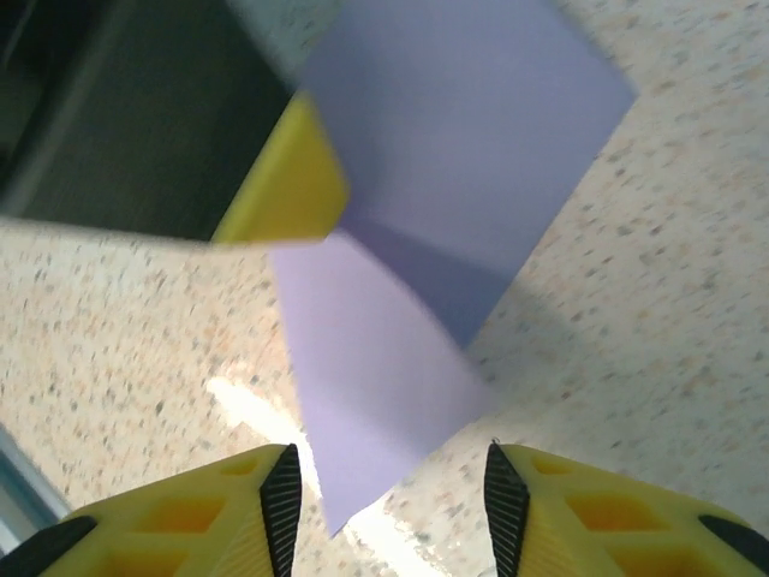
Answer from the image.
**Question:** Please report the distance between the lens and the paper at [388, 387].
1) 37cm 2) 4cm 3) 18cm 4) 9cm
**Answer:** 3

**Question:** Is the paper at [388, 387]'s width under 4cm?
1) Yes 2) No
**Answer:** 2

